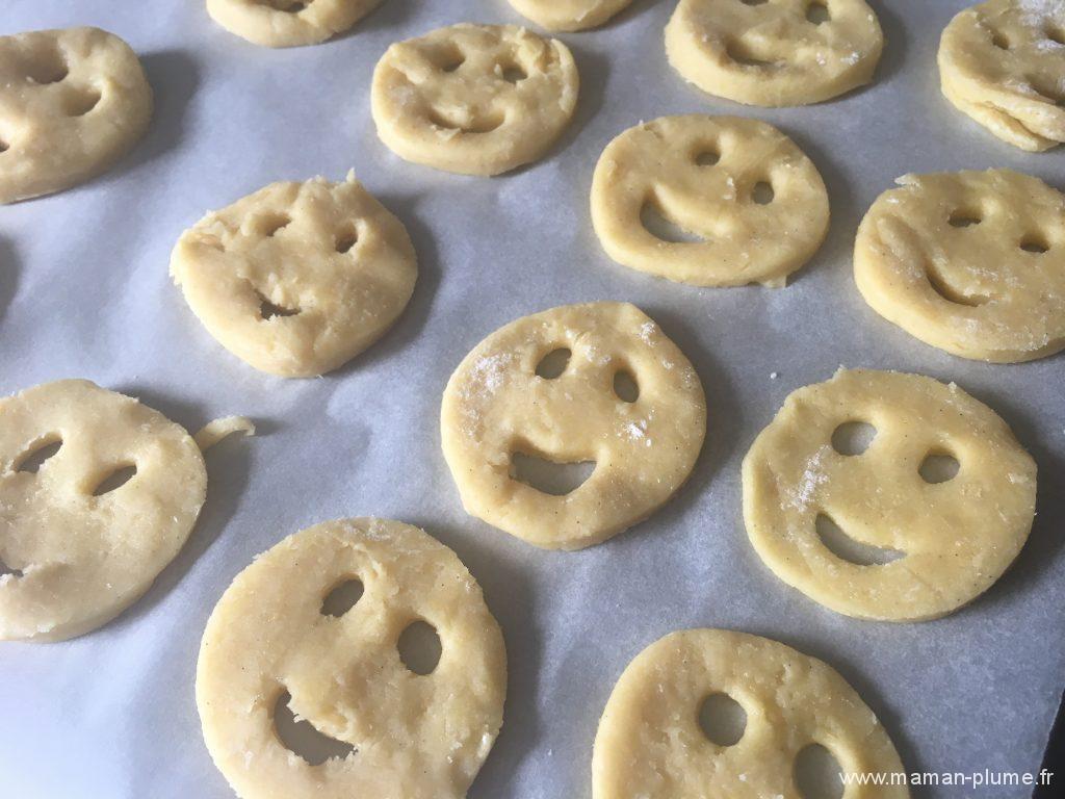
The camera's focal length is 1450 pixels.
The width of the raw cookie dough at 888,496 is 6.0 cm.
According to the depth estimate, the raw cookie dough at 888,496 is 29.9 cm from the camera.
